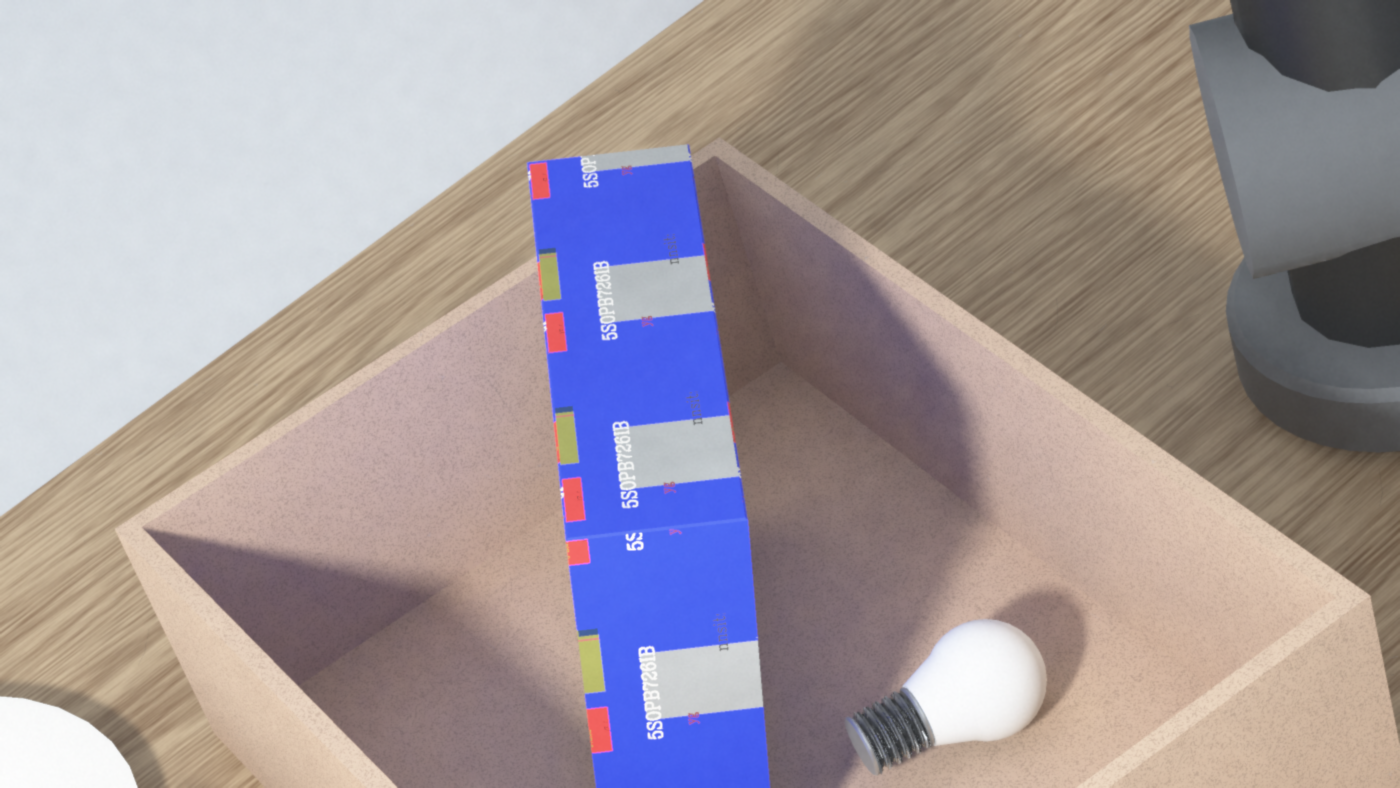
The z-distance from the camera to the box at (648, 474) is 1.4 meters.
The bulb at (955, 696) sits 1.5 meters from the camera.
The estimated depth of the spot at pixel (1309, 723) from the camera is 1.4 meters.
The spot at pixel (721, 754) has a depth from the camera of 1.4 meters.
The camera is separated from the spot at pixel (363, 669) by 1.6 meters.
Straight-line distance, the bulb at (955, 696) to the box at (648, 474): 0.2 meters.
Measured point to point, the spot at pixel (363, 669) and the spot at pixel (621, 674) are 0.3 meters apart.
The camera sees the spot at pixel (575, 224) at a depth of 1.5 meters.
